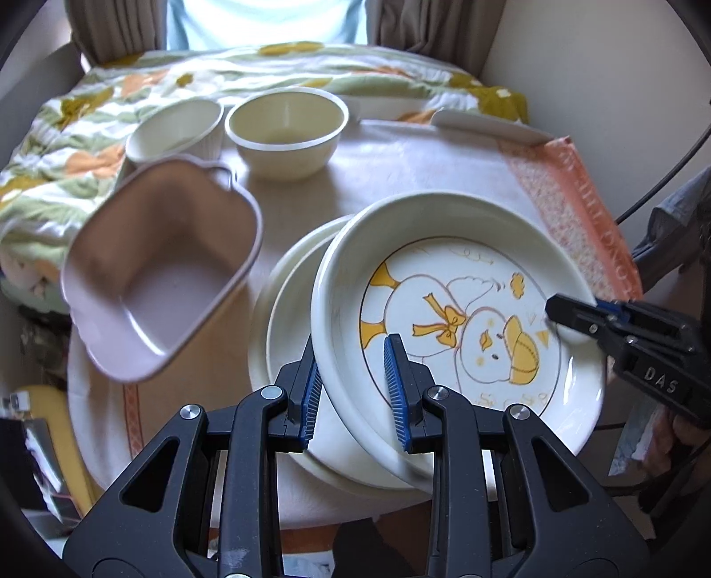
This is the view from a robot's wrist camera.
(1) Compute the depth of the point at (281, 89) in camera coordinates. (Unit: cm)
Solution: 23.7 centimeters
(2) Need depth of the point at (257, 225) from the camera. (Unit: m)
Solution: 0.150 meters
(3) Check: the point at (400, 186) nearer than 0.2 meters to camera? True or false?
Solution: False
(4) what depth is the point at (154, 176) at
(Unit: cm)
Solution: 16.8 centimeters
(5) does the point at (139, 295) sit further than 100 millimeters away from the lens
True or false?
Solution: True
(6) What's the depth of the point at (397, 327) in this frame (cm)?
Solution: 12.9 centimeters
